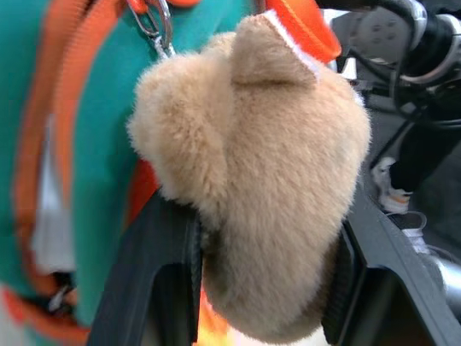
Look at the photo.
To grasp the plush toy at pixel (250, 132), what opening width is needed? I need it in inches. A grasp on the plush toy at pixel (250, 132) requires a jaw opening of about 1.6 inches.
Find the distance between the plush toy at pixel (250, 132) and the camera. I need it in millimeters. The plush toy at pixel (250, 132) lies at roughly 67 millimeters from the camera.
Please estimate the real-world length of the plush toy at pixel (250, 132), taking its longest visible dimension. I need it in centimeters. In real life, the plush toy at pixel (250, 132) is about 5.7 centimeters long.
